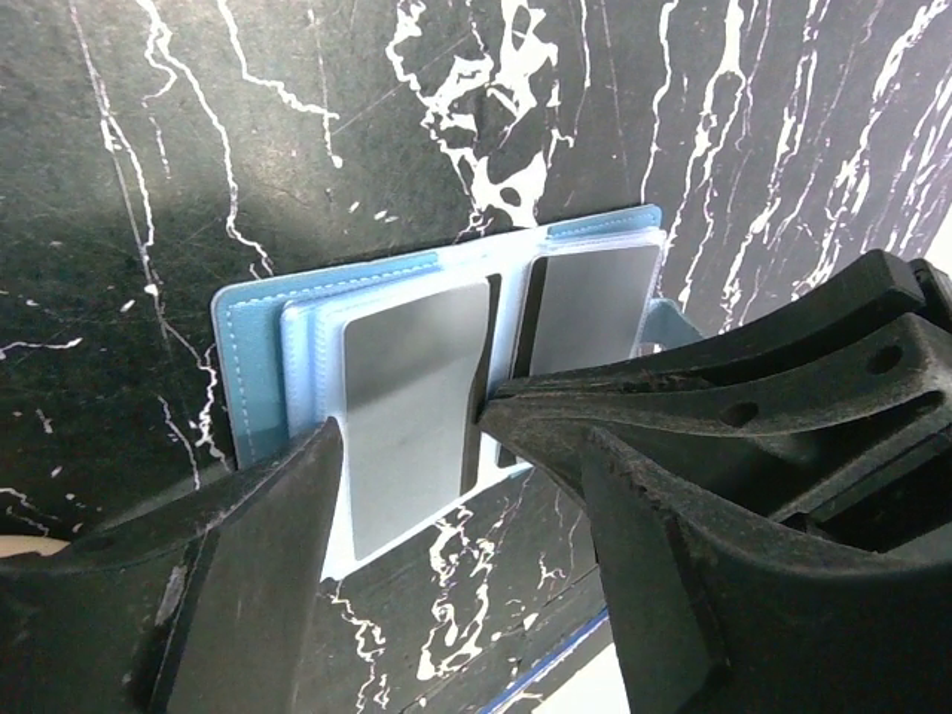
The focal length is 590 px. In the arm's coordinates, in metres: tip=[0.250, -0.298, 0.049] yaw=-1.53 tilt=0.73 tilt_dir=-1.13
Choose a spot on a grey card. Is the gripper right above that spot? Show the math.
Grey card: at (414, 353)
Spot straight below the gripper: (405, 390)
Gap right in the picture: about 0.003 m
Gap up in the picture: about 0.011 m
Picture right, in the arm's axes = (cos(yaw), sin(yaw)) = (cos(-1.53), sin(-1.53)) = (0.041, -0.999)
Picture up, in the arm's axes = (-sin(yaw), cos(yaw)) = (0.999, 0.041)
Move = gap right * picture right + gap up * picture up = 0.003 * (0.041, -0.999) + 0.011 * (0.999, 0.041) = (0.011, -0.003) m
Target = tip + move = (0.250, -0.298) + (0.011, -0.003) = (0.261, -0.301) m
Distance to move = sqrt(0.011^2 + (-0.003)^2) = 0.011 m
Lined up (within 0.02 m)? 0.011 < 0.02, so yes
